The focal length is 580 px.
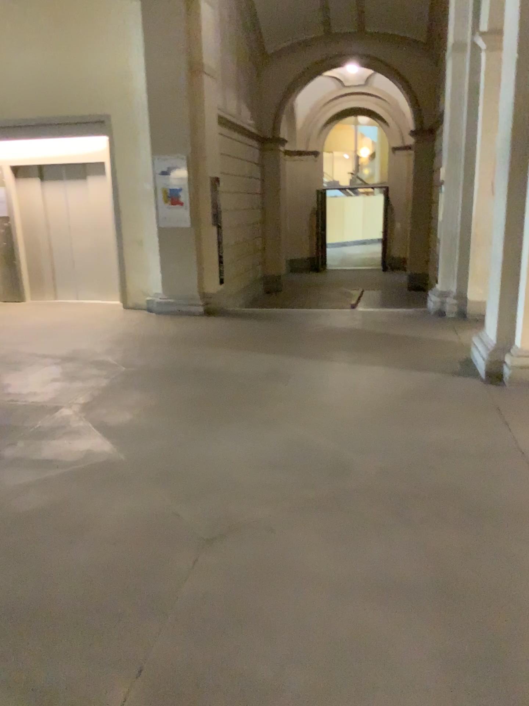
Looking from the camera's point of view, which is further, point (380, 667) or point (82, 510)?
point (82, 510)

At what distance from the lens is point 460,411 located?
414 centimetres

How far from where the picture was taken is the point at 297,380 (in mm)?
4895

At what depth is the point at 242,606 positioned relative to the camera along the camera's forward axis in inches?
87.0

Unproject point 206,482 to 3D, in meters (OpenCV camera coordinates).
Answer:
(-0.31, 0.75, 3.18)

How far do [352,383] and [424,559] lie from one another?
2396 mm

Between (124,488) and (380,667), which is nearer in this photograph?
(380,667)

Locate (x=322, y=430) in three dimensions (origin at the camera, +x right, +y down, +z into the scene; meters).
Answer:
(0.39, 0.56, 3.87)

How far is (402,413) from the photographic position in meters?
4.11

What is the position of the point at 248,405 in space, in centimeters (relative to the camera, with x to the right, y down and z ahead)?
(-12, 45, 436)

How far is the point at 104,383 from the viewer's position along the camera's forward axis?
16.1 ft

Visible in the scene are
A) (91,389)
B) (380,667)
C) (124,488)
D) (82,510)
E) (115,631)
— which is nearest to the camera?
(380,667)

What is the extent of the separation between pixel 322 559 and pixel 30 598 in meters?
1.18

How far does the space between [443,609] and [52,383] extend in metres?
3.77

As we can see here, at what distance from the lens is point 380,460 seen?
3393 mm

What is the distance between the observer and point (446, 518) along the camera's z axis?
9.11 feet

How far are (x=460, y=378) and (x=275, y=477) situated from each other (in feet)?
7.62

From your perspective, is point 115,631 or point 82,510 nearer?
point 115,631

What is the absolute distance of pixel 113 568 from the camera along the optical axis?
2.46 metres

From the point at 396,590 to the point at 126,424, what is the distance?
7.61ft

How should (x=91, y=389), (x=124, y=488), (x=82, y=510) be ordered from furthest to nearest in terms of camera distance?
1. (x=91, y=389)
2. (x=124, y=488)
3. (x=82, y=510)

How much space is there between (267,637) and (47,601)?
0.88 meters

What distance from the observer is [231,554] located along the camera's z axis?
8.32ft
